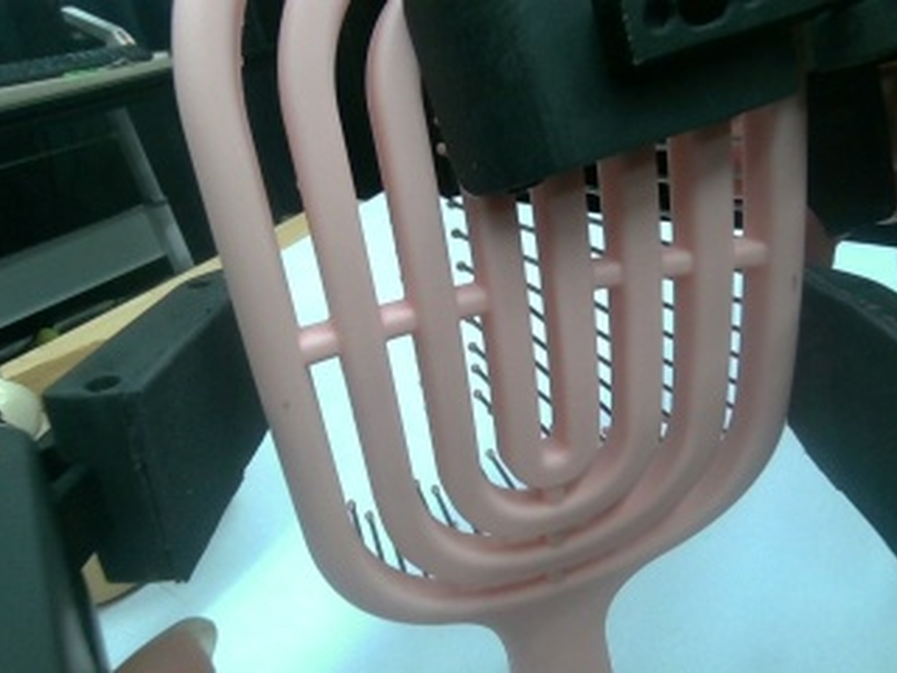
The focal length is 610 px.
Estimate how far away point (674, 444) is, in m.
0.080
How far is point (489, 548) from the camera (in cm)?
7.9
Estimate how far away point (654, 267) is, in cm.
7.2
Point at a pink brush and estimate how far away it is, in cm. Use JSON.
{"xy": [623, 464], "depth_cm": 7.7}
